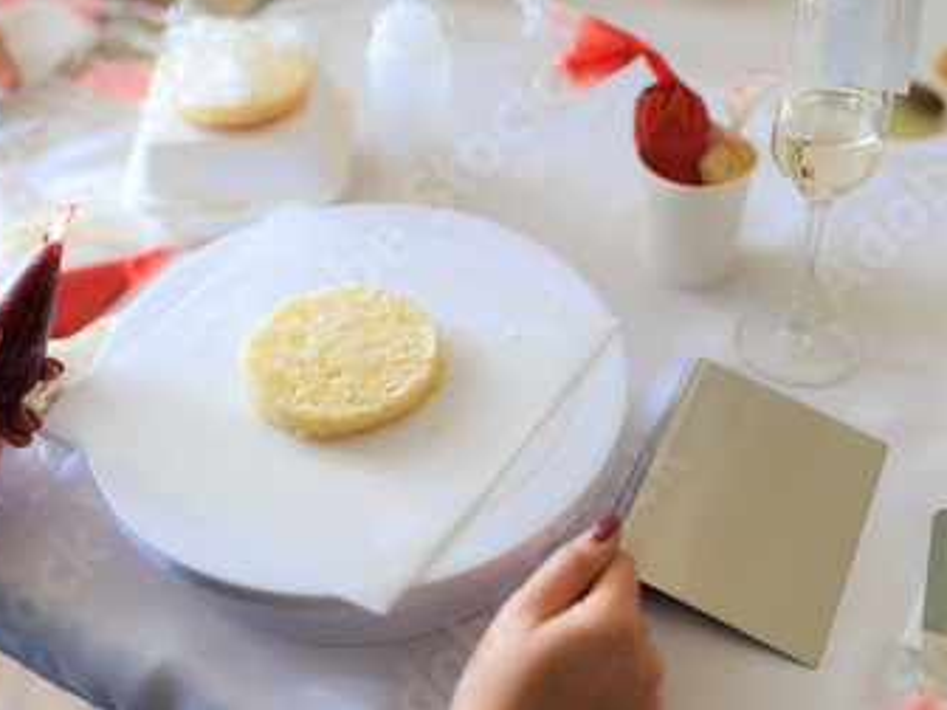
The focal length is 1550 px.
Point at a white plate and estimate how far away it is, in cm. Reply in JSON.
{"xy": [497, 519], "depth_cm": 69.8}
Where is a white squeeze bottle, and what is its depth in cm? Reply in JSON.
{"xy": [412, 88], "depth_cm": 93.0}
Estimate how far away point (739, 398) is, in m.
0.792
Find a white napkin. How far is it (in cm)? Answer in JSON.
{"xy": [350, 477], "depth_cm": 71.6}
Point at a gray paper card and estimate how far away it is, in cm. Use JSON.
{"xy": [753, 508], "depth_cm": 74.1}
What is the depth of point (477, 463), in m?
0.718
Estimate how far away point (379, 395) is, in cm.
73.5
